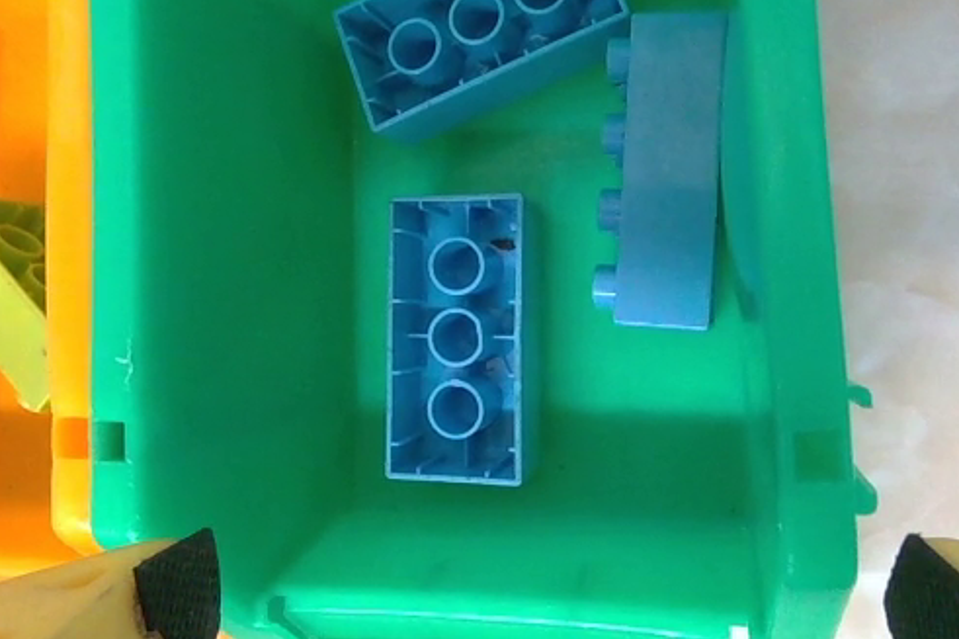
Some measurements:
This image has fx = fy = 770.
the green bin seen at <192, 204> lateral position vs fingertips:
2.6 inches to the left
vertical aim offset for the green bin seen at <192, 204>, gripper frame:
1.0 inches up
